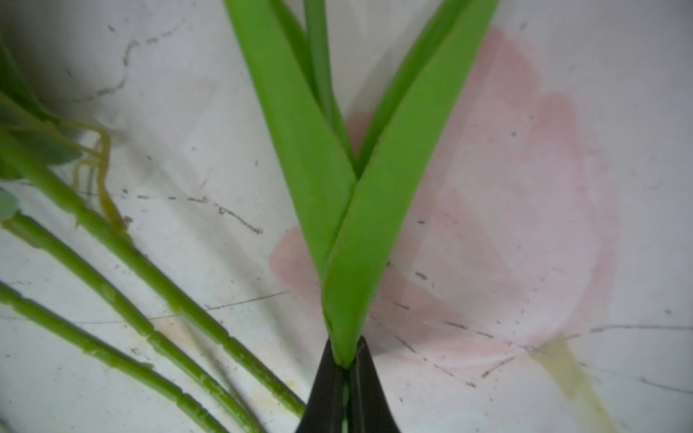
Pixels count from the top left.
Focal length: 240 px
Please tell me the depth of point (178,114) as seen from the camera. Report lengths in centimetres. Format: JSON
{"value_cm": 8.0}
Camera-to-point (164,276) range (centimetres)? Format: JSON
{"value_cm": 10.0}
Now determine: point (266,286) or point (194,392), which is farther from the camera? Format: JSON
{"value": "point (194,392)"}
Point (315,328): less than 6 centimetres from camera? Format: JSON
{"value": false}
